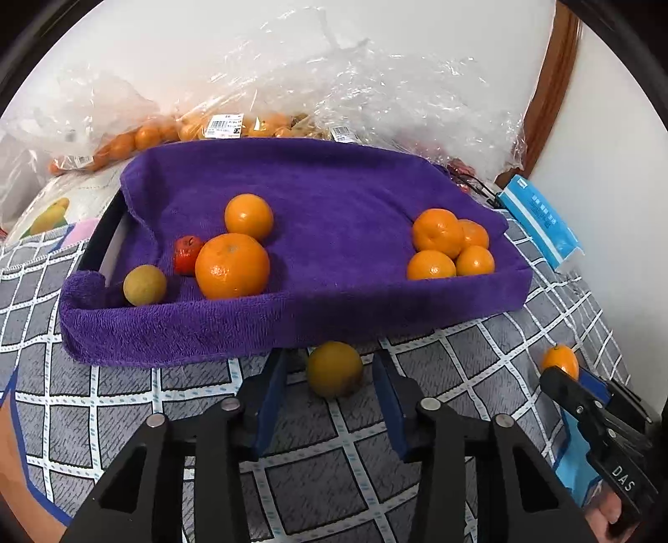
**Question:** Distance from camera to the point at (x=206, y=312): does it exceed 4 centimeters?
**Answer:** Yes.

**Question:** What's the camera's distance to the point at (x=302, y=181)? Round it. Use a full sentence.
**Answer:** From the viewpoint of this photo, the point at (x=302, y=181) is 24 centimeters away.

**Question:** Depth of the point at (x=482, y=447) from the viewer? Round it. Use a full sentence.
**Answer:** The range from the camera to the point at (x=482, y=447) is 6 centimeters.

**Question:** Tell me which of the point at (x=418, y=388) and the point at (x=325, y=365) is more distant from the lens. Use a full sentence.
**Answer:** Checking the point at (x=418, y=388) against the point at (x=325, y=365), the farther from the camera turns out to be the point at (x=325, y=365).

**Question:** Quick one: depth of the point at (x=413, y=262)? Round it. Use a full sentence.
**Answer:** From the lens, the point at (x=413, y=262) is about 16 centimeters away.

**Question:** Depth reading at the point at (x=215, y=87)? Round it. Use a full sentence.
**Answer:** The distance from the camera to the point at (x=215, y=87) is 24 centimeters.

